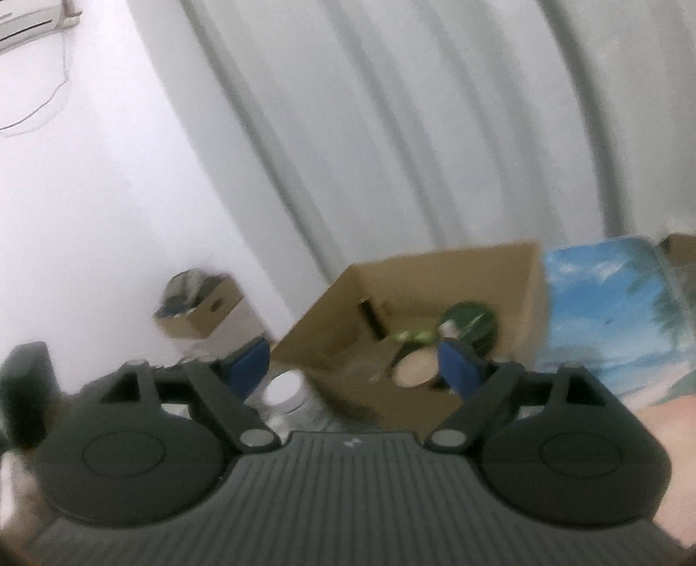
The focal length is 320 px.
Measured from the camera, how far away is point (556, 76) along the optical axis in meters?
0.675

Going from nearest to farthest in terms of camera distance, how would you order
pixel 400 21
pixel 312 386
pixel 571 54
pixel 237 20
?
pixel 312 386 < pixel 571 54 < pixel 400 21 < pixel 237 20

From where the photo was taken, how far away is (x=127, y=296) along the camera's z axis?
1.355 meters

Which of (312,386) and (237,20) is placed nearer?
(312,386)

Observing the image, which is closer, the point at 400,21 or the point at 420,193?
the point at 400,21

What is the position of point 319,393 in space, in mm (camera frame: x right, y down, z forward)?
(-38, 157, 377)

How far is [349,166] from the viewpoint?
4.064 feet

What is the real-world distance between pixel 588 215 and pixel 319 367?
1.011m

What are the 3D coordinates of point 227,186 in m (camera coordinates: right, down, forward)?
(-0.496, -0.327, 1.219)

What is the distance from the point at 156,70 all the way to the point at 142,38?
193 mm

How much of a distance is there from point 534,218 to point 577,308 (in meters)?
0.811

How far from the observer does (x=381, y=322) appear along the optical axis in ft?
1.729

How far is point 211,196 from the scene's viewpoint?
1.192m

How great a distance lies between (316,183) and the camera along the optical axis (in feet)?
4.425

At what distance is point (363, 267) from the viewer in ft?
1.812

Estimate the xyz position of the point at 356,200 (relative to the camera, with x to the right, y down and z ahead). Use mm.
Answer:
(31, -273, 1313)

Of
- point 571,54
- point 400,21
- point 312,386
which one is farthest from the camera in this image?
point 400,21

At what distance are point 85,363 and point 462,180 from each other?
1.870 metres

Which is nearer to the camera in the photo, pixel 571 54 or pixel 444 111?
pixel 571 54

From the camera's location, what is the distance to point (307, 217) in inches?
58.01

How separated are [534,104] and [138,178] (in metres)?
1.754

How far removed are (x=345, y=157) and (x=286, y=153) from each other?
0.941 ft

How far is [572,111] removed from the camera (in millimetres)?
708
